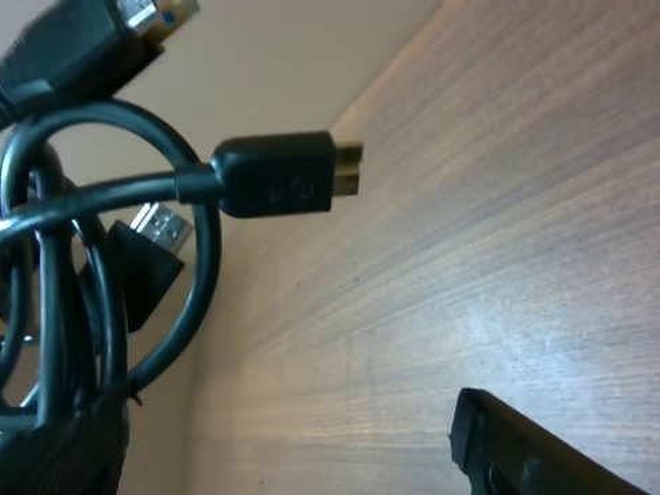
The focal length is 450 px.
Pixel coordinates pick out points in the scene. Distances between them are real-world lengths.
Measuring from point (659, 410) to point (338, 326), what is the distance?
298 millimetres

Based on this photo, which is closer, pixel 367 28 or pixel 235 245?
pixel 367 28

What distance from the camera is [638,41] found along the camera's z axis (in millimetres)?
261

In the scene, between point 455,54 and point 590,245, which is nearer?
point 590,245

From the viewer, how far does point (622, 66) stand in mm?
267

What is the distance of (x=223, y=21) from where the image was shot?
442 mm

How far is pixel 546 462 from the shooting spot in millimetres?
66

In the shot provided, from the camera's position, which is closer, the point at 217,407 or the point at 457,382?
the point at 457,382

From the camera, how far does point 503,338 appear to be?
29.9 cm

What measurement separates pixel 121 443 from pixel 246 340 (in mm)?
634

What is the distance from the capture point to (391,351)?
0.395 metres

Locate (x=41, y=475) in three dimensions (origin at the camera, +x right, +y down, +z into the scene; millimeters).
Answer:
(-41, 33, 60)

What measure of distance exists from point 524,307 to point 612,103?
0.130 meters

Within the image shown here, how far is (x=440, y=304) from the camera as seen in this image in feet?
1.164

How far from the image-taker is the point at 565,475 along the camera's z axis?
6.3 cm

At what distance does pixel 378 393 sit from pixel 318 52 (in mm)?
356

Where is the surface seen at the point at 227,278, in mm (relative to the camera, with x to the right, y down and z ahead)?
(-202, 61, 864)

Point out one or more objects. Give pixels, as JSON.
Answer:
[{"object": "metal-tipped black plug", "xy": [274, 173]}, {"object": "cables", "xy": [41, 275]}]
